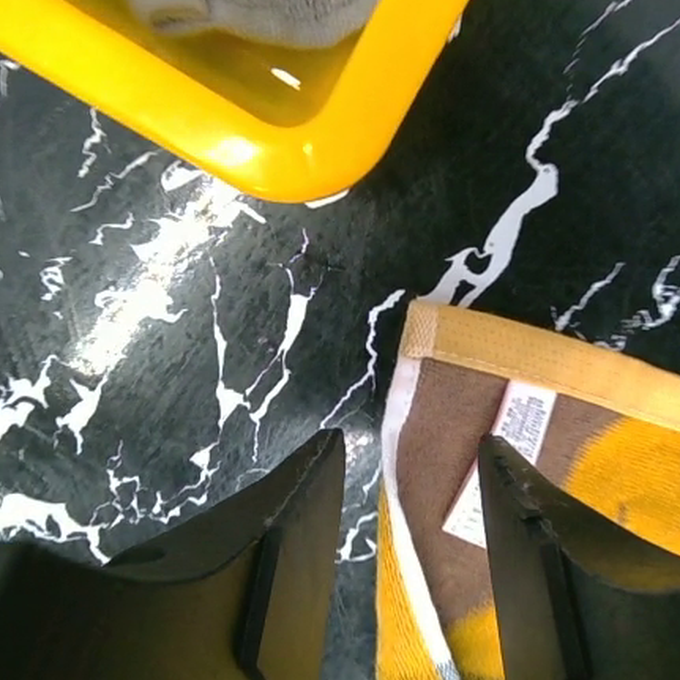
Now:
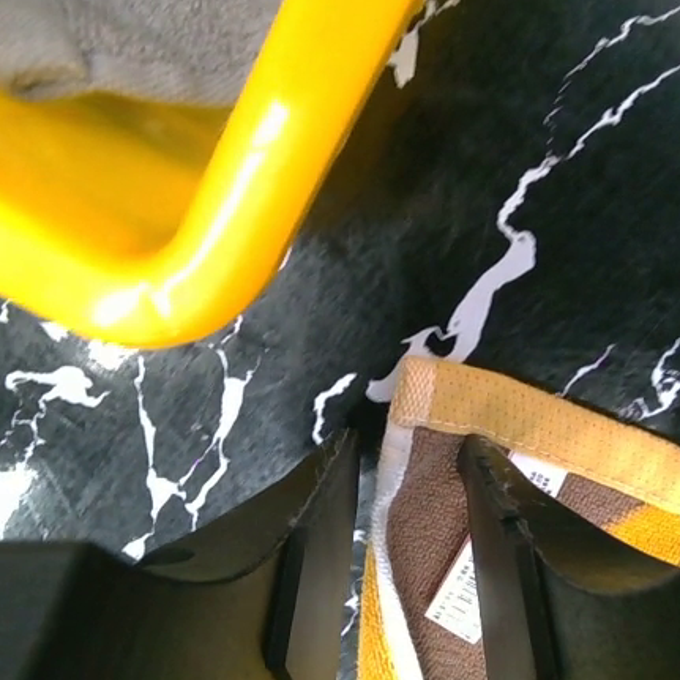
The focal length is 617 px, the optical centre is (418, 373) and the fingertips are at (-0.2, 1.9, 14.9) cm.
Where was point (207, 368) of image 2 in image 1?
[276, 285]
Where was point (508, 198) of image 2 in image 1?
[535, 135]
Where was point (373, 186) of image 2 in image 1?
[424, 124]
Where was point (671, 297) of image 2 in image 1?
[668, 220]
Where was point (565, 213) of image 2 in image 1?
[582, 148]
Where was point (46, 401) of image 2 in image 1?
[131, 318]
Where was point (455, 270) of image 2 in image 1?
[490, 197]
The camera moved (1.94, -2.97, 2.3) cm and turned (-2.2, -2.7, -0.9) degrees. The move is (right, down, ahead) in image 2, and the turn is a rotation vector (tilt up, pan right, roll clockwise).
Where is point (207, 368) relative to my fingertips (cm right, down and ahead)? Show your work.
In image 1: (276, 285)
Lens distortion: small
With the camera's turn undone = (276, 285) rotated by (2.2, 2.7, 0.9) degrees = (307, 260)
Disparity in y = 260 - 368 = -108 px
Pixels from centre = 260 - 373 = -113 px
Depth = (focal length * move down - pixels from centre * move ahead) / disparity = (617 * (-2.97) - (-113) * 2.3) / (-108) = (-1832.49 - (-259.9)) / (-108) = -1572.59 / (-108) = 14.6 cm
Right of the camera = (x - centre x) * depth / focal length = (207 - 418) * 14.6 / 617 = -5.0 cm
Down from the camera = (y - centre y) * depth / focal length = (368 - 373) * 14.6 / 617 = -0.1 cm
From the fingertips = (right, down, depth) - fingertips = (-5.0, -0.1, 14.6) - (-0.2, 1.9, 14.9) = (-4.8, -2.0, -0.3) cm
If I closed now, would that point be between the fingertips? maybe
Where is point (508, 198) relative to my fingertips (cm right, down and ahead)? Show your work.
In image 1: (535, 135)
Lens distortion: small
With the camera's turn undone = (535, 135) rotated by (2.2, 2.7, 0.9) degrees = (572, 107)
Disparity in y = 107 - 198 = -91 px
Pixels from centre = 107 - 373 = -266 px
Depth = (focal length * move down - pixels from centre * move ahead) / disparity = (617 * (-2.97) - (-266) * 2.3) / (-91) = (-1832.49 - (-611.8)) / (-91) = -1220.69 / (-91) = 13.4 cm
Right of the camera = (x - centre x) * depth / focal length = (508 - 418) * 13.4 / 617 = 2.0 cm
Down from the camera = (y - centre y) * depth / focal length = (198 - 373) * 13.4 / 617 = -3.8 cm
From the fingertips = (right, down, depth) - fingertips = (2.0, -3.8, 13.4) - (-0.2, 1.9, 14.9) = (2.2, -5.7, -1.5) cm
If I closed now, would that point be between the fingertips? no
